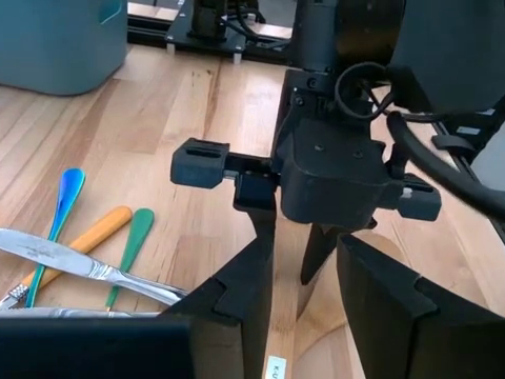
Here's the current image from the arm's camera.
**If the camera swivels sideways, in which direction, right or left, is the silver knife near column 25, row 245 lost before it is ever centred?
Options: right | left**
right

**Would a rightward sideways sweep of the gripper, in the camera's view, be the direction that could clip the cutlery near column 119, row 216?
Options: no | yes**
no

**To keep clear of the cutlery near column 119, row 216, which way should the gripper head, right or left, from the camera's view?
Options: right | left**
right

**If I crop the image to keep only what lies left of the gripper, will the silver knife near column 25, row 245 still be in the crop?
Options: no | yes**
yes

